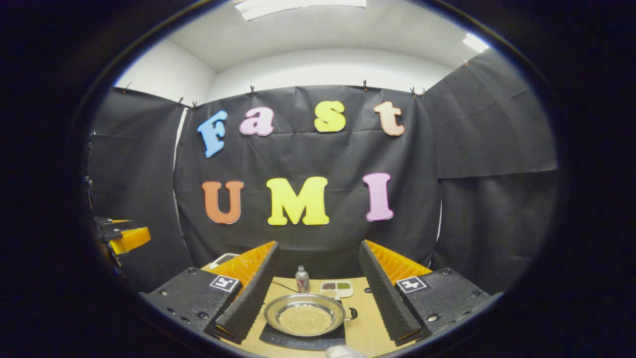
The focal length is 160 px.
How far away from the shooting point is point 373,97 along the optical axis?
3.229 feet

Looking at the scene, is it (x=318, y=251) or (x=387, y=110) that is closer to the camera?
(x=318, y=251)

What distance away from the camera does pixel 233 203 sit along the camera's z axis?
88.7 centimetres

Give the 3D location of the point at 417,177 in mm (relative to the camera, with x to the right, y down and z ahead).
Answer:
(619, -43, 876)

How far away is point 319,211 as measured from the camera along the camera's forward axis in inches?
34.65

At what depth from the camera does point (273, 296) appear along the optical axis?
0.59 metres

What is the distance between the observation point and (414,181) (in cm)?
87.8

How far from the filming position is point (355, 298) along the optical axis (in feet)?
1.84

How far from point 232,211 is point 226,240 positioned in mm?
234

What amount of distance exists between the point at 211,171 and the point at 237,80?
1060 millimetres

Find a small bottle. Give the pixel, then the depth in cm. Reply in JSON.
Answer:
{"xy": [301, 279], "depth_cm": 62.1}

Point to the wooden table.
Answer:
(365,332)

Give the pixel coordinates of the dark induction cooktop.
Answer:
[298, 339]

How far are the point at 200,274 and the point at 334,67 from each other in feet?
5.22

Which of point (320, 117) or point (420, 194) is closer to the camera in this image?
point (420, 194)

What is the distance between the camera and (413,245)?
0.84 metres

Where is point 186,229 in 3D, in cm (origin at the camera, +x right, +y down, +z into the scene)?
(-100.5, 39.9, 84.7)

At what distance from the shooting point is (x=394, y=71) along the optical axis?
1.01m

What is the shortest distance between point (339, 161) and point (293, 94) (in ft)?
2.15

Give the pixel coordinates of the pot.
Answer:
(304, 314)

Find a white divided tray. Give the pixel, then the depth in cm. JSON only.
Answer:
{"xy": [337, 288], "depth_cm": 66.2}
